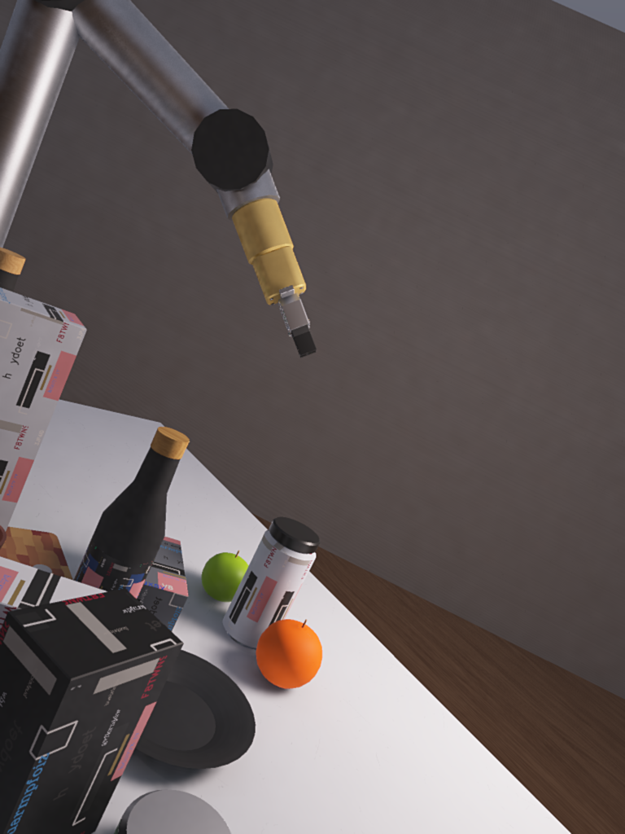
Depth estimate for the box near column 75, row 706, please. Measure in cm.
36.6 cm
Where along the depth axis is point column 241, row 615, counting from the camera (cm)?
75.2 cm
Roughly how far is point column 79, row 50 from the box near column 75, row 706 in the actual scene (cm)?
321.5 cm
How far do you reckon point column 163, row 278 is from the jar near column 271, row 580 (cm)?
246.8 cm
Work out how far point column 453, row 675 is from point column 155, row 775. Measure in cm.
212.5 cm
